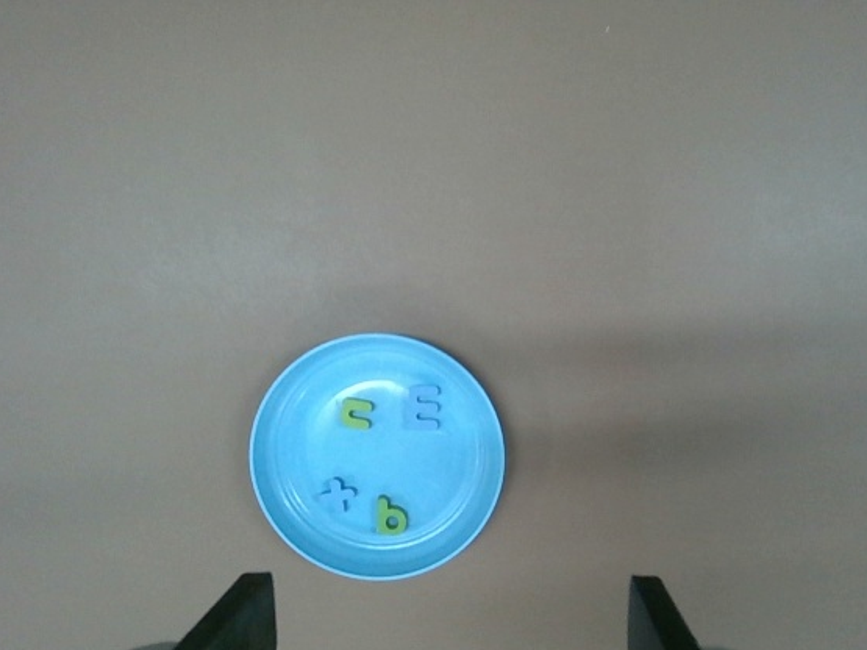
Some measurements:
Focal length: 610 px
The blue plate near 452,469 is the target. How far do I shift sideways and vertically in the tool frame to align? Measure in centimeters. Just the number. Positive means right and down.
[-2.1, 3.9]
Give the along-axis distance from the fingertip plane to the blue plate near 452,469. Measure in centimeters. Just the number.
33.3
